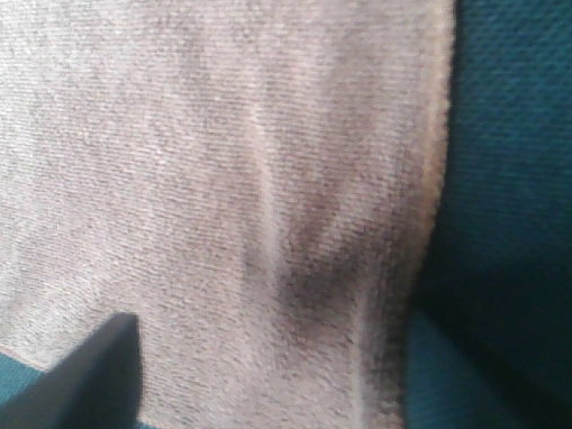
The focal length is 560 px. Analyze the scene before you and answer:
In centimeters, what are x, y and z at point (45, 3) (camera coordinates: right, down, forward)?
(-6.6, -5.8, 15.3)

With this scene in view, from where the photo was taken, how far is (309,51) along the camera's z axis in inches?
4.62

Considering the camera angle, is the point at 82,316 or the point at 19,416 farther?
the point at 82,316

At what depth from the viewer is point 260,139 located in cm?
12.9

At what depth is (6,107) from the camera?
17.3cm

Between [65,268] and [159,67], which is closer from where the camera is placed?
[159,67]

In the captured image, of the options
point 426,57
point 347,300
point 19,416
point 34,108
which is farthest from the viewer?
point 34,108

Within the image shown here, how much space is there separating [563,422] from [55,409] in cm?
6.9

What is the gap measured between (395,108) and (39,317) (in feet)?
0.478

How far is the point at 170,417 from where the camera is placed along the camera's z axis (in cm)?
17.1

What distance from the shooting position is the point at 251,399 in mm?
152

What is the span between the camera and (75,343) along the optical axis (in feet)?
0.613

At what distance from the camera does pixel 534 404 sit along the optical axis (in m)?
0.082

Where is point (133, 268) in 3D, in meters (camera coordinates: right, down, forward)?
(-0.044, 0.016, 0.163)

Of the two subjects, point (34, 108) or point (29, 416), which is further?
point (34, 108)

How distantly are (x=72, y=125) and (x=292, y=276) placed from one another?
7.9 cm

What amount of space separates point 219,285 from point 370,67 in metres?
0.069

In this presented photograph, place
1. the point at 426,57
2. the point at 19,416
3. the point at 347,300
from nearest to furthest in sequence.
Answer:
the point at 19,416
the point at 426,57
the point at 347,300

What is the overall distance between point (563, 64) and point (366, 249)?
0.167 ft

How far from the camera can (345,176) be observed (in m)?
0.121

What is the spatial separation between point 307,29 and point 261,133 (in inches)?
0.99

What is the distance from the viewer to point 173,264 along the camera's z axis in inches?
6.05

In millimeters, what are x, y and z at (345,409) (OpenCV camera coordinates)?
(14, 47, 137)
